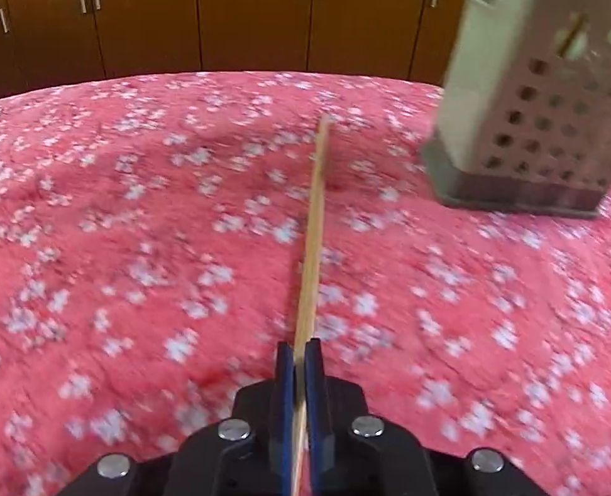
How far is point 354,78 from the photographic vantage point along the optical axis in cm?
28.4

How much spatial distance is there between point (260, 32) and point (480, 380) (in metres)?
1.331

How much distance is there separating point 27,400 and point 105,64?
147.1cm

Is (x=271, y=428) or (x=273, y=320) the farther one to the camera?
(x=273, y=320)

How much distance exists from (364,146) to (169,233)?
0.124 m

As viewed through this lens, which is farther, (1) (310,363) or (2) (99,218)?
(2) (99,218)

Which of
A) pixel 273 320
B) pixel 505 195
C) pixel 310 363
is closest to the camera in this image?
pixel 310 363

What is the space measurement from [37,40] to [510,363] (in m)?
1.667

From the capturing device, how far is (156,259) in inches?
6.21

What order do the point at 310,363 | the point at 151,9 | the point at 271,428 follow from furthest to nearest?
the point at 151,9
the point at 310,363
the point at 271,428

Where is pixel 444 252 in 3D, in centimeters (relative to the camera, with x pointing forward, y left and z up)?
(17.3, -6.5, -0.2)

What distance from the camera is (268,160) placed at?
0.207 meters

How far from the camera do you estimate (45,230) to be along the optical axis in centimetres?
16.3

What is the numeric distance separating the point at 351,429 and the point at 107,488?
5.2 cm

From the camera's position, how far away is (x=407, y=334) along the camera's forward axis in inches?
5.70

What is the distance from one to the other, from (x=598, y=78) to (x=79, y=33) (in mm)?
1524

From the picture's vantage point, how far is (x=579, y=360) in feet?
0.452

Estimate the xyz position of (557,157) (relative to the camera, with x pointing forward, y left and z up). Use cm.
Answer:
(17.3, -13.7, 5.0)

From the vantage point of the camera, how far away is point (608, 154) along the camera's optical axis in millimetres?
168

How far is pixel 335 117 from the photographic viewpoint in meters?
0.240

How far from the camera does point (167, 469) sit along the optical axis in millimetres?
69

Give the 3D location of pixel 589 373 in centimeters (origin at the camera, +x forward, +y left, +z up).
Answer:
(13.3, -13.0, -5.6)
